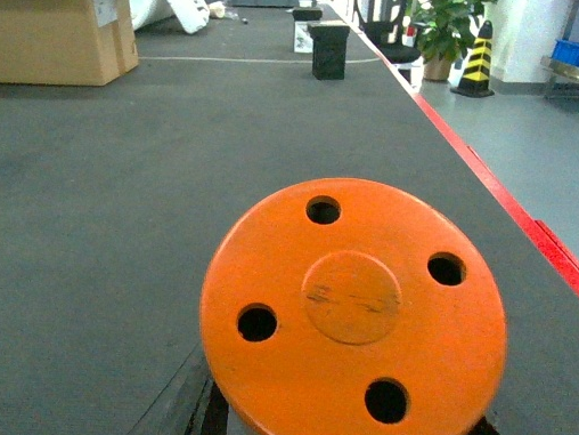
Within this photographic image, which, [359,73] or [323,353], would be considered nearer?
[323,353]

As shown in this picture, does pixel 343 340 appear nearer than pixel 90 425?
Yes

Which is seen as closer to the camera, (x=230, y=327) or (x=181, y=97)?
(x=230, y=327)

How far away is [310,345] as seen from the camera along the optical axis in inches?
2.66

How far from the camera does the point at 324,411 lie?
2.64 inches

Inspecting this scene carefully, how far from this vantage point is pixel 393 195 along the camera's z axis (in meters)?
0.07

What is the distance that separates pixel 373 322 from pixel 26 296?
467 millimetres

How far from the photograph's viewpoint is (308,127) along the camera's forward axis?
36.37 inches

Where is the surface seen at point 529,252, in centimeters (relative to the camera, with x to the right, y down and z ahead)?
(27.9, 4.2, 54.3)

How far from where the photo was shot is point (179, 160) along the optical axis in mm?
757

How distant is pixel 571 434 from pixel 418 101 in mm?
868

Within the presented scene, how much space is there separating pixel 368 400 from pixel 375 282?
0.056 feet

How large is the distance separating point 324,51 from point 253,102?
0.29 meters

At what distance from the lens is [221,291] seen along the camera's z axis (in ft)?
0.22

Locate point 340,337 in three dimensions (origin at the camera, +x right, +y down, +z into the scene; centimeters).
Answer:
(0.7, 1.7, 6.6)

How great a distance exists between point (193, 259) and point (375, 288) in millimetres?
455

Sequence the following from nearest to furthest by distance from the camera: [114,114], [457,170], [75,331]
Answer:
[75,331] < [457,170] < [114,114]

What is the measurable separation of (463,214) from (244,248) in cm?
60.8

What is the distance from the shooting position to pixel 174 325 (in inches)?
16.16

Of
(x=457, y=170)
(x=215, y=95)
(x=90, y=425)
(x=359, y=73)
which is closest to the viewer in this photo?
(x=90, y=425)

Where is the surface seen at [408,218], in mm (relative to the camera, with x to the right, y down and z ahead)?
(18, 0, 70)

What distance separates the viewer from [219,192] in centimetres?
65.7

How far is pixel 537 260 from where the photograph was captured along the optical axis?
1.733ft
